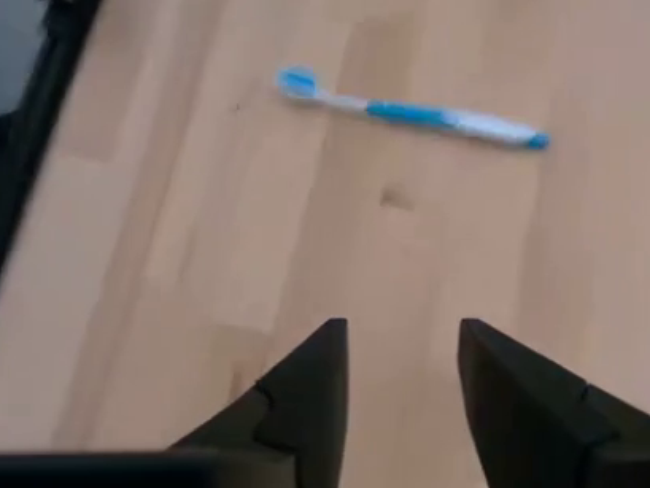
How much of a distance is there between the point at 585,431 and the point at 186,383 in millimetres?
296

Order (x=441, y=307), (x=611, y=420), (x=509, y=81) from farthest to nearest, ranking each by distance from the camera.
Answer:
(x=509, y=81) → (x=441, y=307) → (x=611, y=420)

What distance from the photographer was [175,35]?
0.379m

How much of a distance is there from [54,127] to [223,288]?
0.171 m

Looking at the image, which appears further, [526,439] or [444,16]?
[444,16]

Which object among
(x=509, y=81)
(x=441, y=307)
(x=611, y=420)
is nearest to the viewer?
(x=611, y=420)

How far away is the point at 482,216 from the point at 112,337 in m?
0.249

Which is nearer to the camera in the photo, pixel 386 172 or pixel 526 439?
pixel 526 439

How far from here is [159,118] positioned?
1.202 feet

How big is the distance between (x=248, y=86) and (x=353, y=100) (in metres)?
0.074

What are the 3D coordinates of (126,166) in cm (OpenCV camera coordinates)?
(-13.5, -5.3, 36.1)

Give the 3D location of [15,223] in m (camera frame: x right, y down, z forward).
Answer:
(-0.209, -0.014, 0.363)

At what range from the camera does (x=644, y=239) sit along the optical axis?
30.9cm

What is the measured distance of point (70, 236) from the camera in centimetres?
35.5

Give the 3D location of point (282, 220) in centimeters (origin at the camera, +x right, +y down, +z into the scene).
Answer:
(-2.7, -1.6, 34.0)

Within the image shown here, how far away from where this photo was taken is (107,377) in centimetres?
33.1

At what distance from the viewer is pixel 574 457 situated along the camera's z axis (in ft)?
0.194

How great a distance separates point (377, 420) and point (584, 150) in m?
0.218

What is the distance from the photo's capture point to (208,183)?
1.154ft

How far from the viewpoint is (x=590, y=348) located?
0.300 m

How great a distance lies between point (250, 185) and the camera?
0.348 meters

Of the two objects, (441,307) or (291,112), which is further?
(291,112)

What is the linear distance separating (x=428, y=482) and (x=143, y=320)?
20.3 cm
